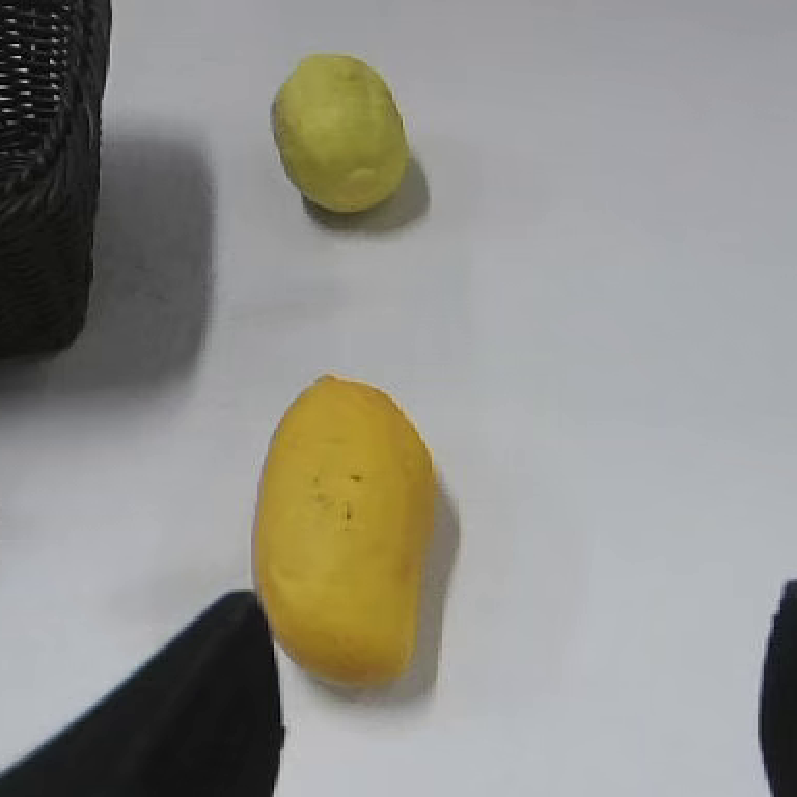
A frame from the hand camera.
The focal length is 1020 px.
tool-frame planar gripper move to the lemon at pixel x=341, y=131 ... left 7.2 cm; up 2.1 cm
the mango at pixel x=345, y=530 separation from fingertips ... 19.7 cm
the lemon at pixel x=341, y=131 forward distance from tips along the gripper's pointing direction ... 35.3 cm
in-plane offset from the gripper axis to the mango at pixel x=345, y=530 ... left 5.3 cm; down 7.4 cm
